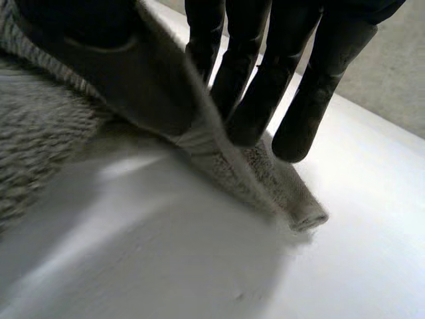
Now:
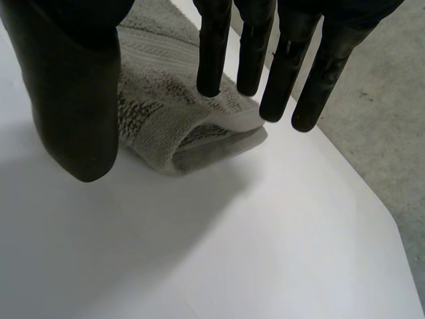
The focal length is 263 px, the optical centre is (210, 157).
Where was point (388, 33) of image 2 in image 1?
out of view
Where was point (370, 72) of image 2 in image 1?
out of view
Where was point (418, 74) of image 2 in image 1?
out of view
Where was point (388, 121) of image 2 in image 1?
out of view
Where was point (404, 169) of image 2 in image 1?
out of view
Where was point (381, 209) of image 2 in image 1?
out of view
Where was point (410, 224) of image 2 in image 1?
out of view
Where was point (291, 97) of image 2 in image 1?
[377, 116]
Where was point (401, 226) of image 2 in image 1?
out of view
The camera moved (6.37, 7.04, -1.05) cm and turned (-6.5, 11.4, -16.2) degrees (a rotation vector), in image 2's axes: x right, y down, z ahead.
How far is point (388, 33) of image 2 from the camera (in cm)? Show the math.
Match in image 1: out of view, so can't triangulate
Depth by eye ≈ 47.6 cm
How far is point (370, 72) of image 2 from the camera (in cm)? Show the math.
Match in image 1: out of view, so can't triangulate
Depth by eye ≈ 50.3 cm
